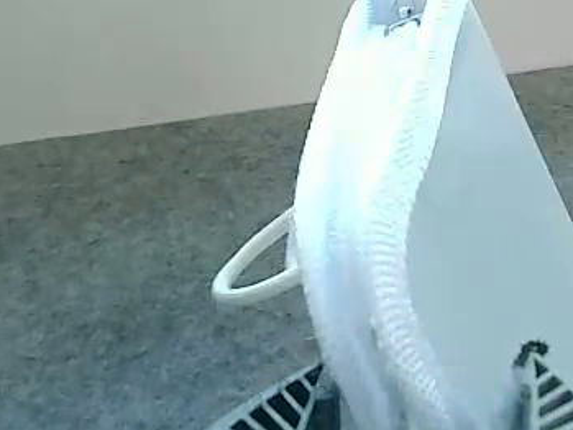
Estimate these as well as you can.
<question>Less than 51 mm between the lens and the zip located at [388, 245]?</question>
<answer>no</answer>
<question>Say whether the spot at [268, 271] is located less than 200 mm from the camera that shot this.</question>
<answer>no</answer>
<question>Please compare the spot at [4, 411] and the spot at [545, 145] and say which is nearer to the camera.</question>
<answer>the spot at [4, 411]</answer>
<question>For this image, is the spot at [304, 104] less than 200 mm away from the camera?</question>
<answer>no</answer>
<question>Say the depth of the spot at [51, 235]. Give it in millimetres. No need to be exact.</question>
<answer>439 mm</answer>
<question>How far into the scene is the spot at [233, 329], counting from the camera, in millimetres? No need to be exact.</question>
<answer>364 mm</answer>
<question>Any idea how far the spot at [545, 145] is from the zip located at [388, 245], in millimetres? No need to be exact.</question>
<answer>388 mm</answer>
